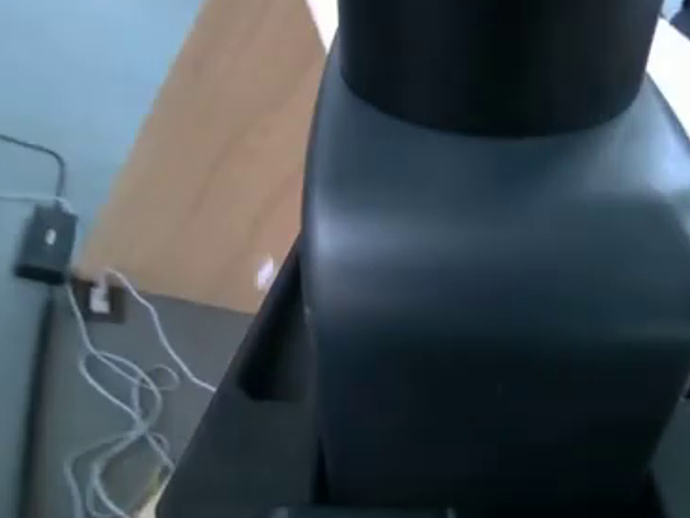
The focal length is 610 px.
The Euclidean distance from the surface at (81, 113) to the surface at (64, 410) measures 96cm.
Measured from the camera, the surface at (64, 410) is 128cm away.
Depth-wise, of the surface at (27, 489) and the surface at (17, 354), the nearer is the surface at (27, 489).
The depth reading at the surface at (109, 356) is 141cm.
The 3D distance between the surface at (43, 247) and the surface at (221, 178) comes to 48cm.
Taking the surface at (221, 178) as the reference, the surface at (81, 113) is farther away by 51cm.
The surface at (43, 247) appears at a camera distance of 150cm.
